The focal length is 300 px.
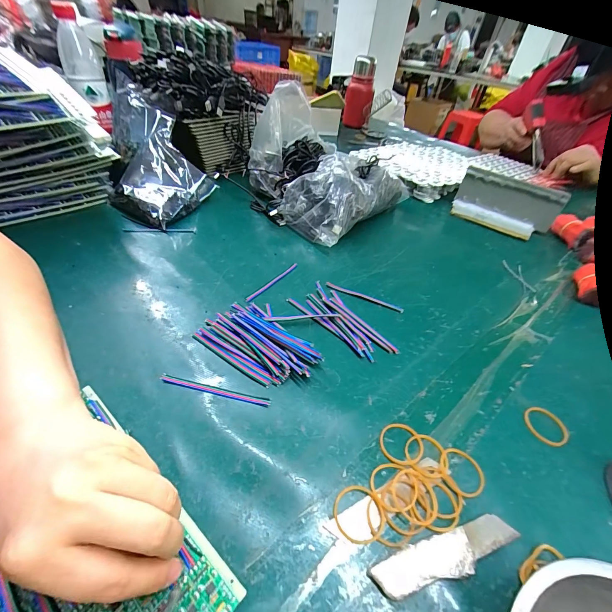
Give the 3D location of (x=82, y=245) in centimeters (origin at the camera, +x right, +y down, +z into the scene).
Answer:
(-29.5, -7.9, 39.8)

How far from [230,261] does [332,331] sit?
0.175m

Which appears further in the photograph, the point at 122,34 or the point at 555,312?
the point at 122,34

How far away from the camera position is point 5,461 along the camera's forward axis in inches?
6.33

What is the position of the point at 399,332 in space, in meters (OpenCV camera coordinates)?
(0.104, 0.030, 0.333)

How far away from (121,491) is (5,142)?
44.7 centimetres

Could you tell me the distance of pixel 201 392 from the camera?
0.848 feet

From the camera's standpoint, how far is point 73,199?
1.509 feet

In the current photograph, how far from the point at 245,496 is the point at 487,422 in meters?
0.207

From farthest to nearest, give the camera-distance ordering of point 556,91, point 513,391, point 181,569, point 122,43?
1. point 556,91
2. point 122,43
3. point 513,391
4. point 181,569

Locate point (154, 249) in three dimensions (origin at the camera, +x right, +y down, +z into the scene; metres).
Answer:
(-0.205, -0.076, 0.407)

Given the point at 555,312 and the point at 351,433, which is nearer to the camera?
the point at 351,433

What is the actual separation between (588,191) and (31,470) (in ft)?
3.527

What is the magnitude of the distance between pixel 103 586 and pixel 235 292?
0.261m

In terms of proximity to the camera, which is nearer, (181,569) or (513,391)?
(181,569)

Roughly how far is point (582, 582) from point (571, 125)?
1.077 metres

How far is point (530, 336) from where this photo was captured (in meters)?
0.344

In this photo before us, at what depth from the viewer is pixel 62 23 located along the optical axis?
0.509 m

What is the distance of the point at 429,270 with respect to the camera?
1.403 ft

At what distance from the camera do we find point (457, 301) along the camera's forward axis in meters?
0.381

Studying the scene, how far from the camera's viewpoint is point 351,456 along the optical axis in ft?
0.753

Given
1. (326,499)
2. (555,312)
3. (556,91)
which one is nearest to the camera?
(326,499)

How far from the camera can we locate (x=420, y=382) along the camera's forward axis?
284mm
